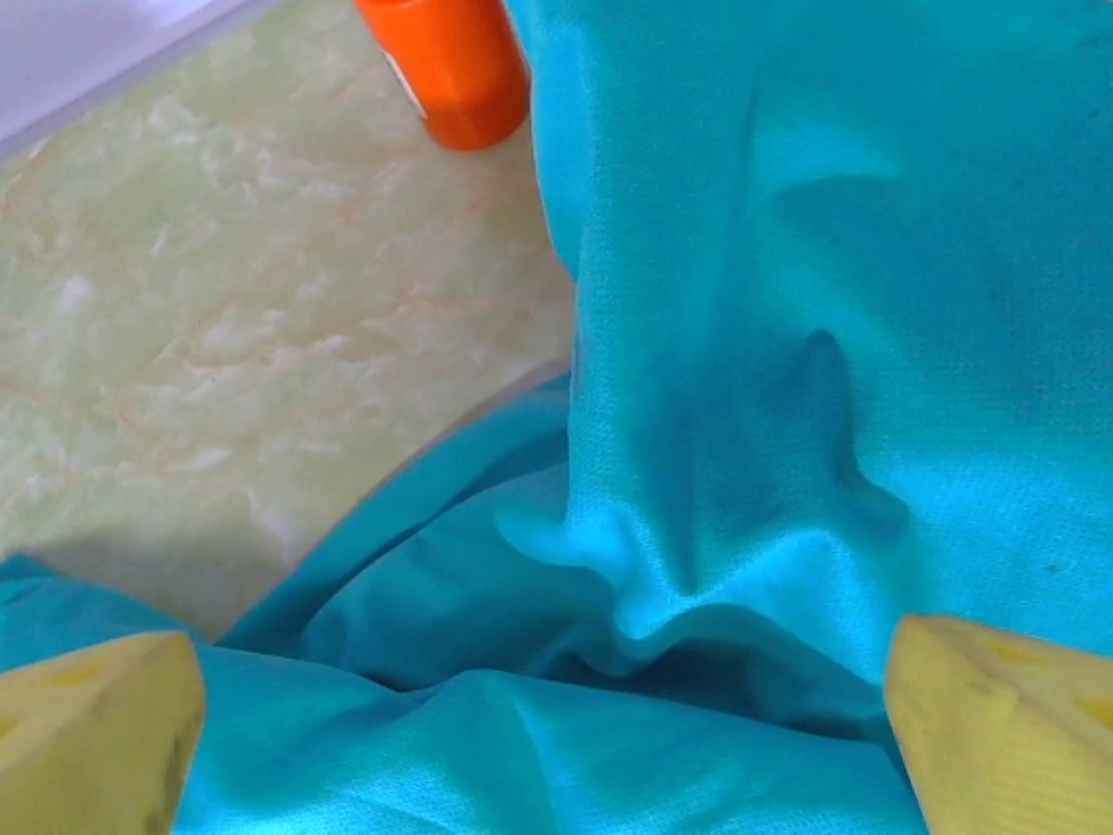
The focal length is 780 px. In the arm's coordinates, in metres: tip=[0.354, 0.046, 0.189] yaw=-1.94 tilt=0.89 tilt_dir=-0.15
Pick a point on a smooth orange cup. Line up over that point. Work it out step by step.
Smooth orange cup: at (427, 12)
Where the gripper would land: (676, 687)
Gap right in the image ~ -0.061 m
Gap up in the image ~ 0.224 m
Image right, in the arm's axes = (cos(yaw), sin(yaw)) = (cos(-1.94), sin(-1.94)) = (-0.361, -0.933)
Image up, in the arm's axes = (-sin(yaw), cos(yaw)) = (0.933, -0.361)
Move = gap right * image right + gap up * image up = -0.061 * (-0.361, -0.933) + 0.224 * (0.933, -0.361) = (0.231, -0.024) m
Target = tip + move = (0.354, 0.046) + (0.231, -0.024) = (0.585, 0.022) m
Distance to move = sqrt(0.231**2 + (-0.024)**2) = 0.232 m
Lined up already (within 0.02 m)? 0.232 >= 0.02, so no
